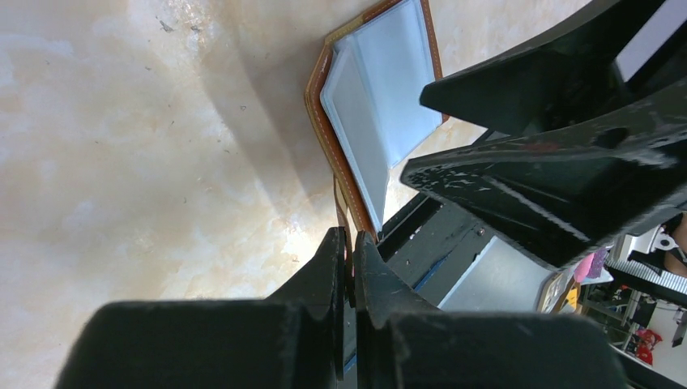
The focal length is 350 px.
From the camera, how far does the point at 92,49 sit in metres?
0.127

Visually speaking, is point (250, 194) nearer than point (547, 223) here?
No

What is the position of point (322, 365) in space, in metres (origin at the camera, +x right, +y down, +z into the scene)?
(-0.004, 0.027, 0.055)

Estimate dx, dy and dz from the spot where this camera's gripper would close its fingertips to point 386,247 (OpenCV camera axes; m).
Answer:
(0.031, 0.025, 0.146)

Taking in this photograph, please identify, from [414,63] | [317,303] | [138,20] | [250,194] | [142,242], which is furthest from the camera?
[414,63]

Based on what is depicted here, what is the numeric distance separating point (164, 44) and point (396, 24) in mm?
134

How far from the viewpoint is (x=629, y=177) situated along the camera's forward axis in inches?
4.81

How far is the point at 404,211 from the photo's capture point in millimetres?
297

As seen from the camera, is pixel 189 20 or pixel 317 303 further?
pixel 189 20

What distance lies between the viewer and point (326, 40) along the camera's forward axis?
7.49 inches

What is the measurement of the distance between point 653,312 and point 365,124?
5744 millimetres

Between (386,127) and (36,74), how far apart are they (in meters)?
0.175

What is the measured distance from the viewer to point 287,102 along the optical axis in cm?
18.8

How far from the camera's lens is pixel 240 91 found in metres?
0.169

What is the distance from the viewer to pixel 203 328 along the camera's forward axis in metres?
0.032

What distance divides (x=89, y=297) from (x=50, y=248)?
0.028m

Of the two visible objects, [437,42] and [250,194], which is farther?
[437,42]

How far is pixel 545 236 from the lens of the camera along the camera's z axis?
0.493ft

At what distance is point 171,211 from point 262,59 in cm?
8.5

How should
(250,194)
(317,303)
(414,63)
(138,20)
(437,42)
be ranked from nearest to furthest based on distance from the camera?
(317,303) → (138,20) → (250,194) → (414,63) → (437,42)

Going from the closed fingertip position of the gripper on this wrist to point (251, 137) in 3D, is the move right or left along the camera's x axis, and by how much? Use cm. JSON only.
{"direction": "left", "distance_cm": 5.0}

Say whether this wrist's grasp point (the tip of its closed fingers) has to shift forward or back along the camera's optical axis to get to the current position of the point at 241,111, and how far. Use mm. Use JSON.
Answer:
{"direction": "forward", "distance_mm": 23}

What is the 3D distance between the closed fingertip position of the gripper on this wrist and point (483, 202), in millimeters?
61

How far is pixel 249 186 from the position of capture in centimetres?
18.7

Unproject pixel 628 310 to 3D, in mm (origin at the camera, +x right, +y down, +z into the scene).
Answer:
(3608, 1502, 4471)

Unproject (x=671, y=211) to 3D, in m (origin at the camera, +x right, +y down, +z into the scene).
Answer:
(0.118, 0.006, 0.127)

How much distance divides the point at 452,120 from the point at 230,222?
209 mm
